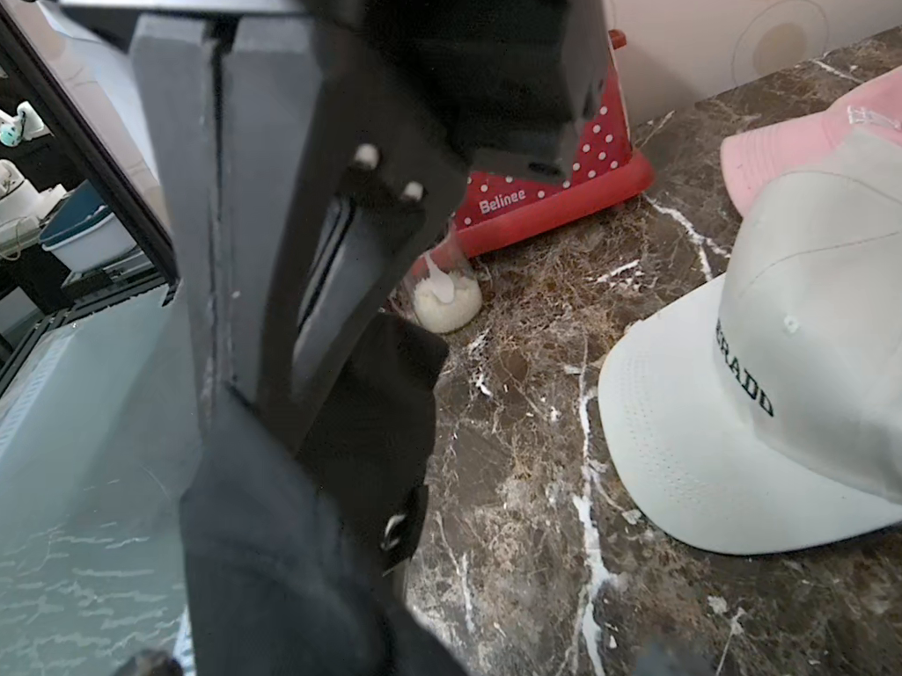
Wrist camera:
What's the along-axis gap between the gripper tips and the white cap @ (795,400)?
17.7 cm
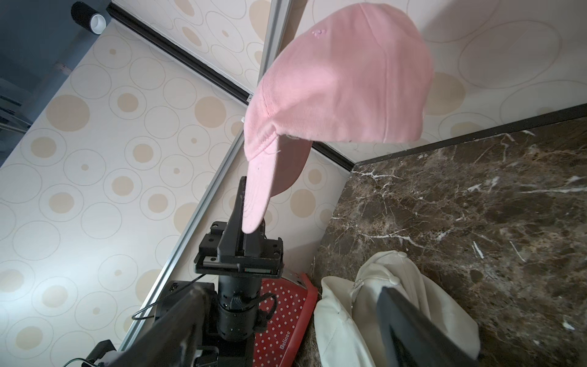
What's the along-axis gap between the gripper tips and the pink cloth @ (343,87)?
9.0 cm
